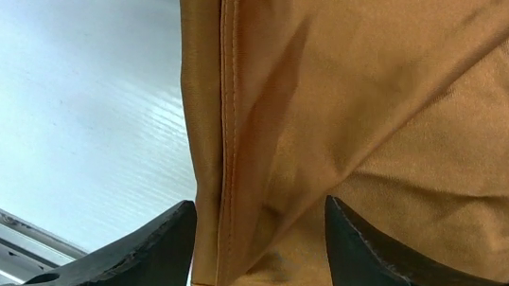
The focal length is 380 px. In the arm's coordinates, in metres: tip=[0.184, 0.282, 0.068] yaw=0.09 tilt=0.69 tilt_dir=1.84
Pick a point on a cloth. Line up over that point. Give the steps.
Cloth: at (385, 71)
Going straight down, the gripper lands at: (275, 181)
Error right in the image ≈ 0.052 m
Error up in the image ≈ 0.054 m
Image right, in the arm's axes = (cos(yaw), sin(yaw)) = (cos(0.09), sin(0.09)) = (0.996, 0.090)
Image up, in the arm's axes = (-sin(yaw), cos(yaw)) = (-0.090, 0.996)
Move = error right × image right + error up × image up = 0.052 × (0.996, 0.090) + 0.054 × (-0.090, 0.996) = (0.047, 0.058) m
New position = tip + move = (0.184, 0.282) + (0.047, 0.058) = (0.231, 0.340) m
Distance to move = √(0.047² + 0.058²) = 0.075 m
Lined up already (within 0.02 m)? 0.075 ≥ 0.02, so no
